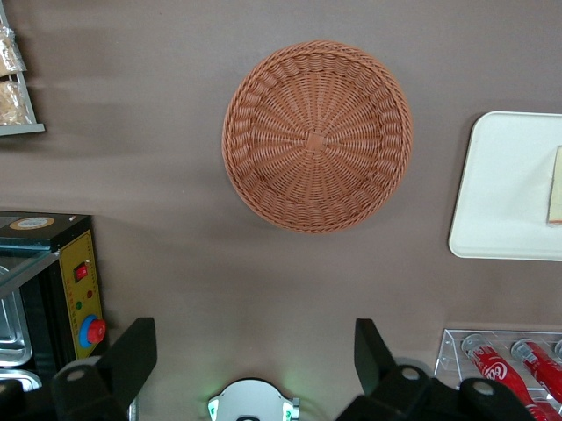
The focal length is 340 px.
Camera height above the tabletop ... 589 millimeters.
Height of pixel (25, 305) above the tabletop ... 129 millimeters.
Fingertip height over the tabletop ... 451 millimeters.
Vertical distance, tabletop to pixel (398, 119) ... 46 millimeters.
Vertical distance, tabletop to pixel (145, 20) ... 0 millimeters.
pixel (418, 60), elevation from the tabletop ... 0 millimeters.
